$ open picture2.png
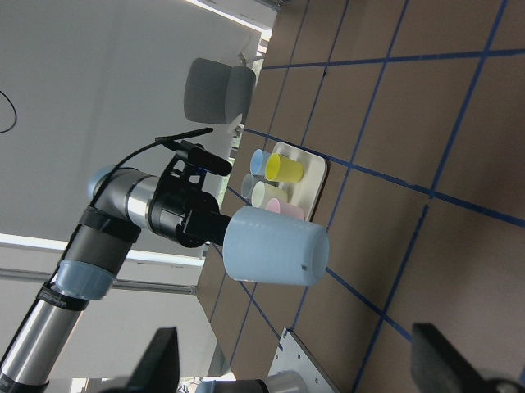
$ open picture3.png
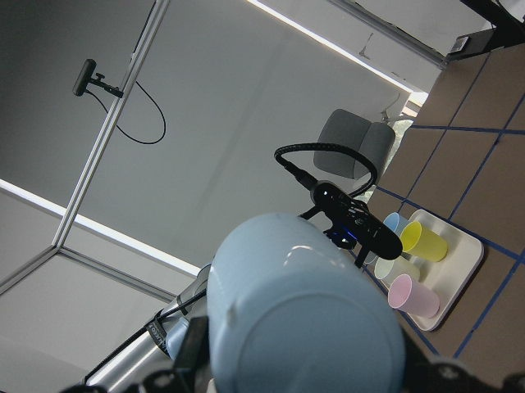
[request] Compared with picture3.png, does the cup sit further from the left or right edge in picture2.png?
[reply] right
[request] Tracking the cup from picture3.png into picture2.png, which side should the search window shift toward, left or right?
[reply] left
